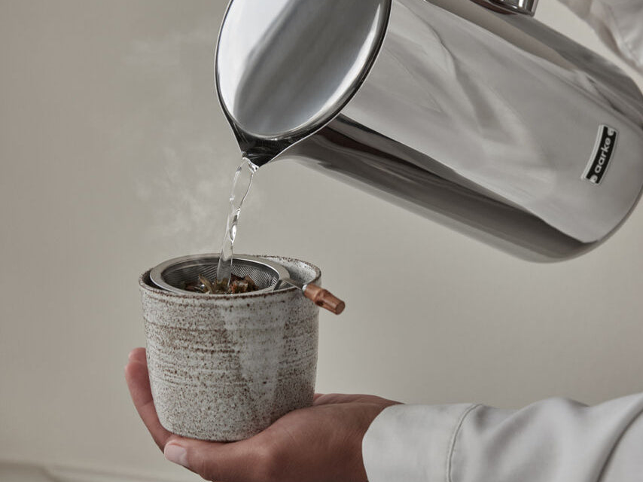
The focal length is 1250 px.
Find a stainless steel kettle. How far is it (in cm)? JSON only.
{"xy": [429, 78], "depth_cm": 60.3}
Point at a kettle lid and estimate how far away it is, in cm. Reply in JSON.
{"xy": [303, 29], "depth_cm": 59.2}
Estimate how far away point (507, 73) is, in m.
0.64
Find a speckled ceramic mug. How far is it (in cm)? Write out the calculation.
Position in the image: (230, 355)
Edge pixels: (150, 383), (318, 323)
Apparent span = √((318 - 150)² + (383 - 323)²) = 178 px
Actual span ≈ 8.9 cm
Depth = focal length × actual span / apparent span = 1250 × 8.9 / 178 = 62.5 cm
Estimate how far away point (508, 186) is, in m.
0.64
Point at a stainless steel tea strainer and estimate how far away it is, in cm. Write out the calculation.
Position in the image: (242, 269)
Edge pixels: (153, 267), (343, 302)
Apparent span = √((343 - 153)² + (302 - 267)²) = 193 px
Actual span ≈ 10.2 cm
Depth = focal length × actual span / apparent span = 1250 × 10.2 / 193 = 66.1 cm
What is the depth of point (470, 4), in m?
0.64
